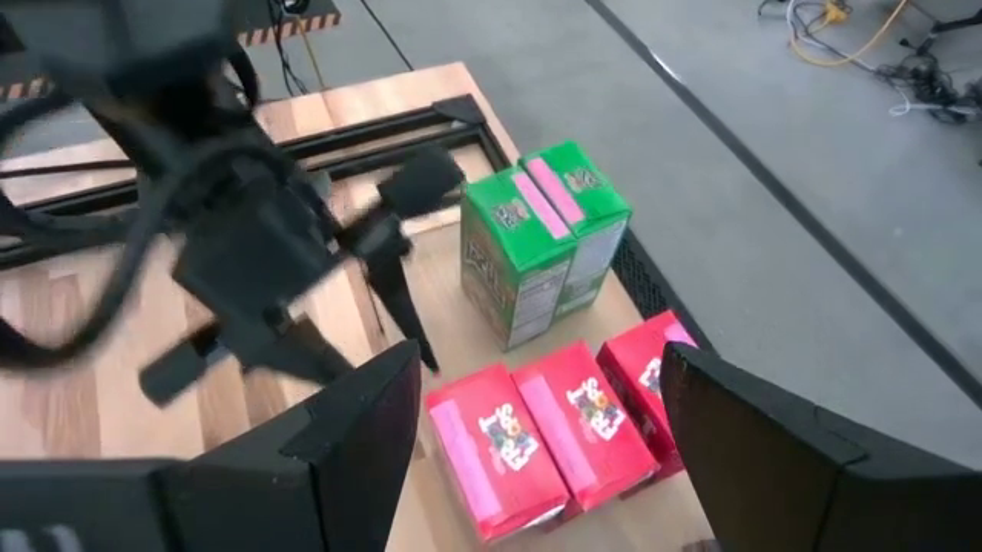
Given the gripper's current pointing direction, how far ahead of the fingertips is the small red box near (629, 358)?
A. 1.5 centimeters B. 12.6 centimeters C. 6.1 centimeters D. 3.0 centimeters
B
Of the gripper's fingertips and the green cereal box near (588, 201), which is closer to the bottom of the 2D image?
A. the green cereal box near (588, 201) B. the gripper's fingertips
B
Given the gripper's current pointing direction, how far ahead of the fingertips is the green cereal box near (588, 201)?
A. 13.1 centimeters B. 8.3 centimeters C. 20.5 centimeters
C
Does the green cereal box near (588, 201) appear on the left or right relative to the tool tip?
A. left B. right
B
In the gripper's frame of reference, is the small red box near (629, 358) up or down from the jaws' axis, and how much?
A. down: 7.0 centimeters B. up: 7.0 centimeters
A
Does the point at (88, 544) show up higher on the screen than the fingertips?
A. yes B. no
B
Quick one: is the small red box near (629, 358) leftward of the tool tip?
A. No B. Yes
A
